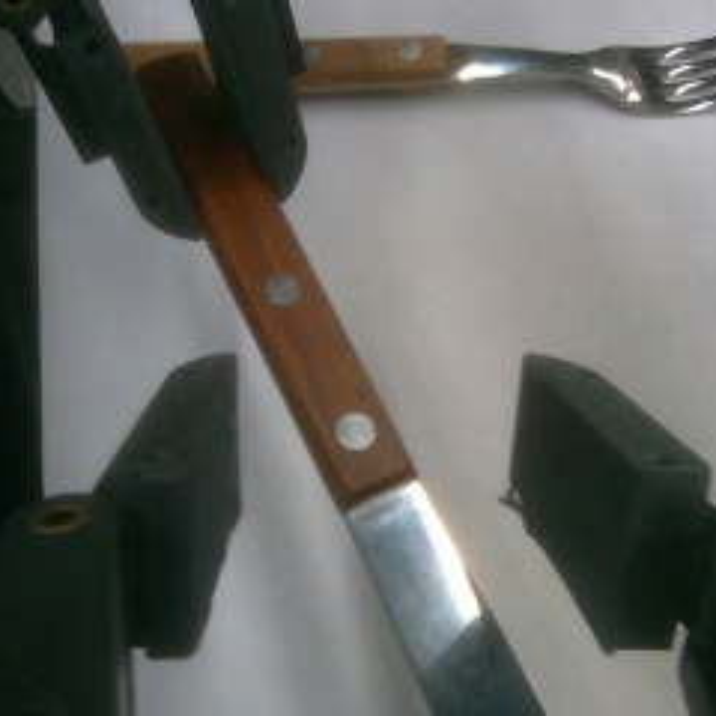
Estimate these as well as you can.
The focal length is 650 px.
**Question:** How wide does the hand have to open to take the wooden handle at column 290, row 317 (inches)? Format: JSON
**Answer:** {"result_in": 0.5}

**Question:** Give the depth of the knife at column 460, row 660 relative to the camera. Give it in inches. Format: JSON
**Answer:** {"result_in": 3.0}

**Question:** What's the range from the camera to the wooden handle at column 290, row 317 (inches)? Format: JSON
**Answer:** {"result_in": 4.2}

